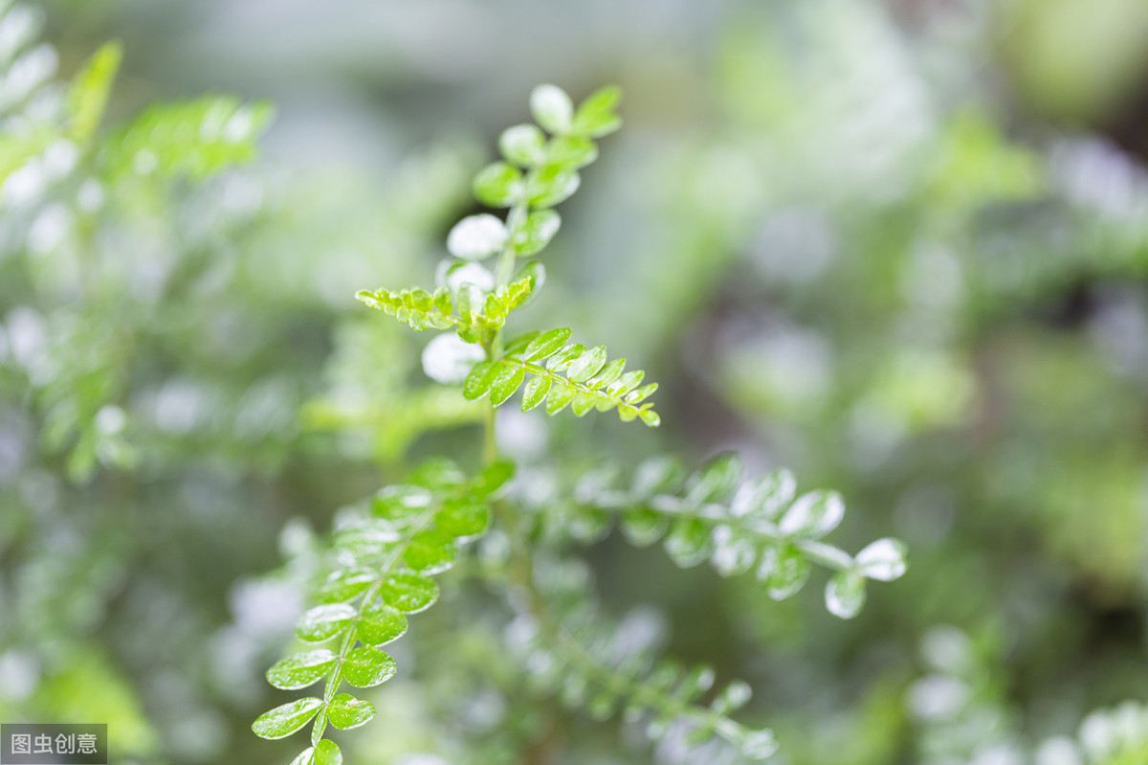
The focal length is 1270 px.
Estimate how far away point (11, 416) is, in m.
0.22
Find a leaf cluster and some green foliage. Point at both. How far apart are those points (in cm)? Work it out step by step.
Leaf cluster: at (562, 379), depth ≈ 12.5 cm
Green foliage: at (729, 527), depth ≈ 14.8 cm
Offset in the image plane ≈ 2.6 cm
Depth offset = 14.8 − 12.5 = 2.3 cm
Distance = √(offset in the image plane² + depth offset²) = √(2.6² + 2.3²) = 3.5 cm
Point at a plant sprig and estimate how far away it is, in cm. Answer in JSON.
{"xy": [465, 504], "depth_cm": 13.7}
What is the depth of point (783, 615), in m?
0.23
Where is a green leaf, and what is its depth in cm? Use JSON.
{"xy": [189, 138], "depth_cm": 16.7}
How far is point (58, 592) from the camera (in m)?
0.19
